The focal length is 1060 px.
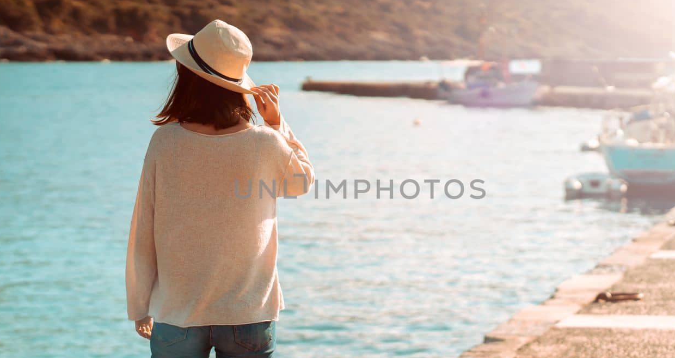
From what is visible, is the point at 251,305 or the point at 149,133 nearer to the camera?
the point at 251,305

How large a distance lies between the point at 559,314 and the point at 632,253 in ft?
10.9

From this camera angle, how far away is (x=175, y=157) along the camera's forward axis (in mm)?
3320

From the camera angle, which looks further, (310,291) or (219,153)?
(310,291)

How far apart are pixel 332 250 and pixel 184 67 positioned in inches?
690

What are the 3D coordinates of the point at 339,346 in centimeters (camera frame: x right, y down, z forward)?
(2, 199, 1259)

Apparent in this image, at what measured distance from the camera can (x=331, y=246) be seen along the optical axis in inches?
843

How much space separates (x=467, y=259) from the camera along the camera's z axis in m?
19.8

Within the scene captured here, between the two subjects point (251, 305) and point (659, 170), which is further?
point (659, 170)

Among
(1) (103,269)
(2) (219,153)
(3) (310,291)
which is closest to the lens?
(2) (219,153)

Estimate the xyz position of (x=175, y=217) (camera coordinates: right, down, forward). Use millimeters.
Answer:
(-514, 121, 3369)

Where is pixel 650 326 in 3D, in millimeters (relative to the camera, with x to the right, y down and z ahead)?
(2244, 1055, 7552)

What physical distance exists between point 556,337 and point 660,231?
5.84 m

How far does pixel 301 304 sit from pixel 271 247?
38.7 feet

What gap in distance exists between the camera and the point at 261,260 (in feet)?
11.1

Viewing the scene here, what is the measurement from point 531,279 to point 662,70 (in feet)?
60.9

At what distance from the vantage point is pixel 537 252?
2050 centimetres

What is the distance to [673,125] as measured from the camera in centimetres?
2879

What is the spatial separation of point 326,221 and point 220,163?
72.5 feet

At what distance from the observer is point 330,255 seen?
20.2 meters

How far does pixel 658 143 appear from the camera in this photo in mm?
28515

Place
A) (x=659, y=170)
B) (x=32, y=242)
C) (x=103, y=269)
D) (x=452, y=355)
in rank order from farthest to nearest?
(x=659, y=170) > (x=32, y=242) > (x=103, y=269) > (x=452, y=355)

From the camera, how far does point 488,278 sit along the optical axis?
57.2ft
